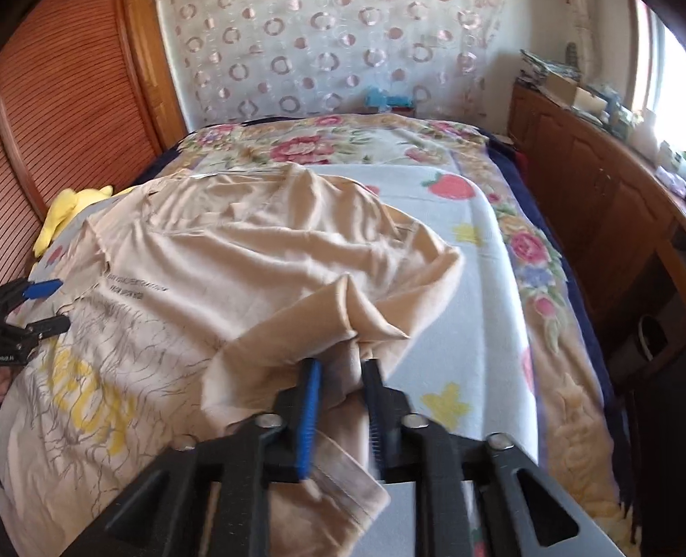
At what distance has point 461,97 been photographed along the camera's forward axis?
146.8cm

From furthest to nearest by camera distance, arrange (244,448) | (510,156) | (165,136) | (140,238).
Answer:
(165,136) → (510,156) → (140,238) → (244,448)

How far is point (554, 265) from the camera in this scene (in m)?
0.48

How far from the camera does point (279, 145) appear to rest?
966 millimetres

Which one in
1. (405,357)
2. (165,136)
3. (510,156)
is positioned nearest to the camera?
(405,357)

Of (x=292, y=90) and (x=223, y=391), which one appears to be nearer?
(x=223, y=391)

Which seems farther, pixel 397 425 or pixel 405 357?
pixel 405 357

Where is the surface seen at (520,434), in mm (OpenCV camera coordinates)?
(80, 67, 94)

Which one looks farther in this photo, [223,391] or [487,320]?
[487,320]

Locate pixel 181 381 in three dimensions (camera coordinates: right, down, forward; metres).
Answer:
(-0.083, 0.052, 0.122)

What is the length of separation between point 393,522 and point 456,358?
0.261 feet

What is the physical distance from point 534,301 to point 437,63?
1678 millimetres

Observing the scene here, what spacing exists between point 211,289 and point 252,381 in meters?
0.08

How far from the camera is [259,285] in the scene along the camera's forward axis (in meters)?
0.16

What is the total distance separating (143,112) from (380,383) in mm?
1449

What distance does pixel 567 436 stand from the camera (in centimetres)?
27.6

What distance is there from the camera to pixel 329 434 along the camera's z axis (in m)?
0.10

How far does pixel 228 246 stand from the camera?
0.613 ft

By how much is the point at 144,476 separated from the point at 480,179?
911 millimetres

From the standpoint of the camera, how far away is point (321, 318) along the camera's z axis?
10.0 centimetres

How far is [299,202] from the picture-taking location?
0.21m

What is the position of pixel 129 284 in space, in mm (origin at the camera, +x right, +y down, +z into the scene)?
(-168, 1, 179)

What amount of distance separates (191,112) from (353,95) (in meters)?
1.21
